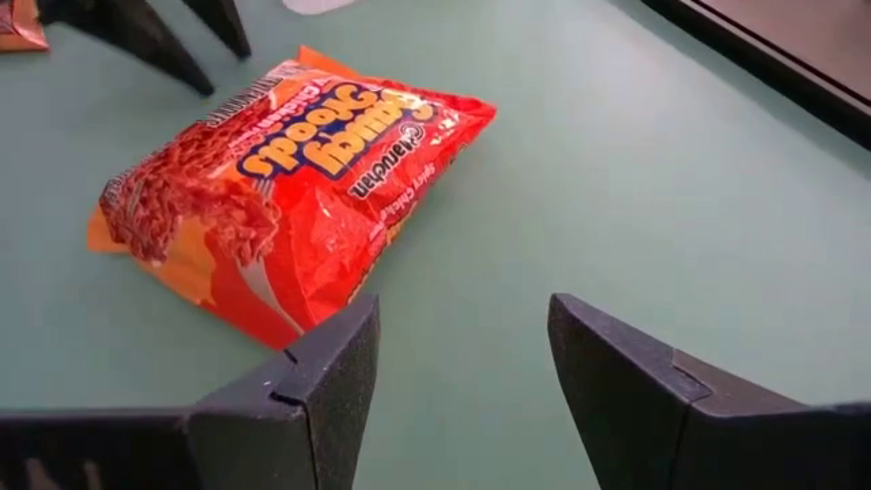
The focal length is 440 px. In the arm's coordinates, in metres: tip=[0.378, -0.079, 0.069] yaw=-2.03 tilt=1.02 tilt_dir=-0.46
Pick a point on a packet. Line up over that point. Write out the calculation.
Packet: at (259, 213)
Where the gripper would land: (465, 413)
Offset right in the image ≈ -0.076 m
Offset up in the image ≈ 0.058 m
Image right, in the arm's axes = (cos(yaw), sin(yaw)) = (cos(-2.03), sin(-2.03)) = (-0.443, -0.896)
Image up, in the arm's axes = (-sin(yaw), cos(yaw)) = (0.896, -0.443)
Move = offset right × image right + offset up × image up = -0.076 × (-0.443, -0.896) + 0.058 × (0.896, -0.443) = (0.086, 0.042) m
Target = tip + move = (0.378, -0.079) + (0.086, 0.042) = (0.464, -0.037) m
Distance to move = √(0.086² + 0.042²) = 0.096 m
Lined up to begin with (within 0.02 m)? 0.096 ≥ 0.02, so no
